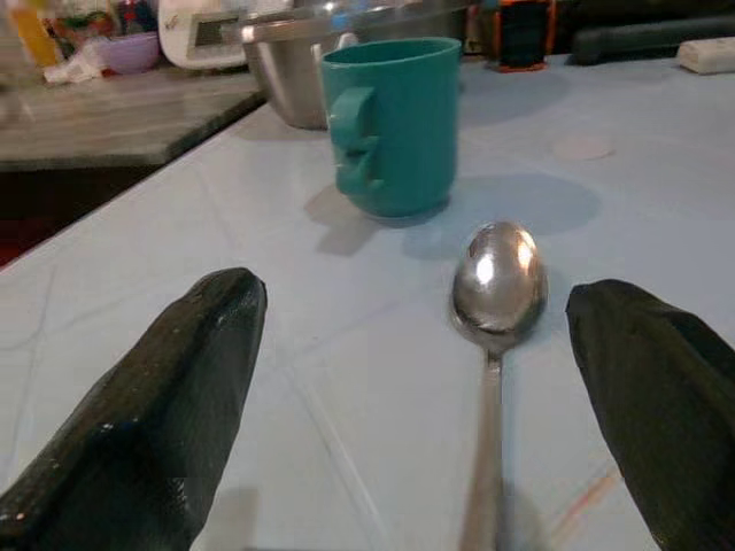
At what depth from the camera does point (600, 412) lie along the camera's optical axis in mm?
91

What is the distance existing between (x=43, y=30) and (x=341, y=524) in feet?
4.300

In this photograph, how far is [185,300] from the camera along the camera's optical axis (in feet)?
0.266

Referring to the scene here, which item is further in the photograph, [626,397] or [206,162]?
[206,162]

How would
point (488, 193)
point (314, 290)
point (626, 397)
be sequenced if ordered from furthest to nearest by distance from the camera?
point (488, 193) > point (314, 290) > point (626, 397)

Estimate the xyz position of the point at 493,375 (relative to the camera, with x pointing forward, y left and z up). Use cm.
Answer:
(17.0, -4.7, -3.9)

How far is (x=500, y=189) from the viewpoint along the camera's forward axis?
0.299 m

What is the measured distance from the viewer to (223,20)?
79.7 centimetres

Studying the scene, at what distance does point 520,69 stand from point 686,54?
167 millimetres

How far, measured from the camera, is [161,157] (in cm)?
49.2

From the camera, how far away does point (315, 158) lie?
1.293 ft

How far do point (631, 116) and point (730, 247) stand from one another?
0.691 ft

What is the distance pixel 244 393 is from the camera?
90 millimetres

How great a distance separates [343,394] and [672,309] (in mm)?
117

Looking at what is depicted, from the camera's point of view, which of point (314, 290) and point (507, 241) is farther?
point (314, 290)

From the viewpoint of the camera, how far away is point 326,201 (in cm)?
31.7

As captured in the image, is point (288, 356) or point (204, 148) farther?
point (204, 148)

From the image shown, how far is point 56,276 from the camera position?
275 millimetres

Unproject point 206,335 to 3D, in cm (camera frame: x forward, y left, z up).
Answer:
(7.2, 2.4, -1.0)

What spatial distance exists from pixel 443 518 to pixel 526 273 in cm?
9.8

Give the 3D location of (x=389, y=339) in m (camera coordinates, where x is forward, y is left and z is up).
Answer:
(0.192, -0.010, -0.029)

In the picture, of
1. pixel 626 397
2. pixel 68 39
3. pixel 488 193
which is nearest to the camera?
pixel 626 397

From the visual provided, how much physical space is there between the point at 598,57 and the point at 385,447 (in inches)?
21.98
